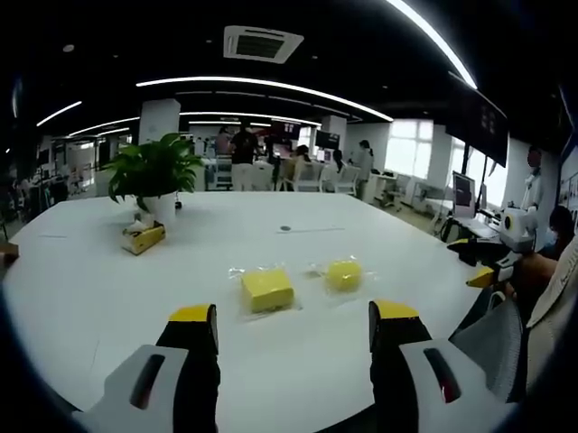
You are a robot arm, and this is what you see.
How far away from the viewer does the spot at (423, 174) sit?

approximately 4.32 metres

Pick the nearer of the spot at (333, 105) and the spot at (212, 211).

the spot at (212, 211)

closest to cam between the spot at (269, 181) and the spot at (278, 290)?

the spot at (278, 290)

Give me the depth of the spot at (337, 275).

approximately 0.40 metres

